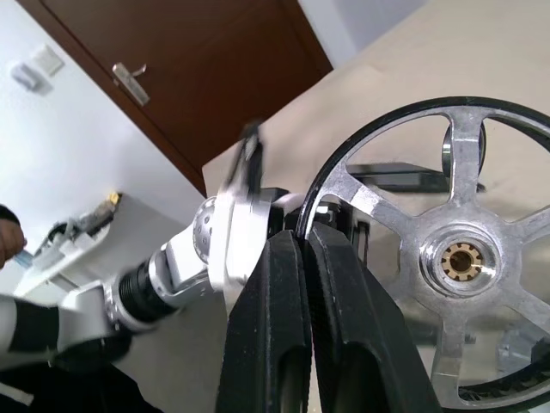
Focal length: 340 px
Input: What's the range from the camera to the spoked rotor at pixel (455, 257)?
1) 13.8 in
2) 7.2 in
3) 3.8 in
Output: 3
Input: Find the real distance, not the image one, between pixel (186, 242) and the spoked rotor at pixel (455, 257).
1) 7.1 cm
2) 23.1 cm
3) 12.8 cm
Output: 2
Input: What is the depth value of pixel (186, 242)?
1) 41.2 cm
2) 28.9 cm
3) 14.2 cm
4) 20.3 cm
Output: 2
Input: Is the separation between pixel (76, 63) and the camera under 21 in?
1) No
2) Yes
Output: 1
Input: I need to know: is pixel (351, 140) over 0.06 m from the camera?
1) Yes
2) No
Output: 1
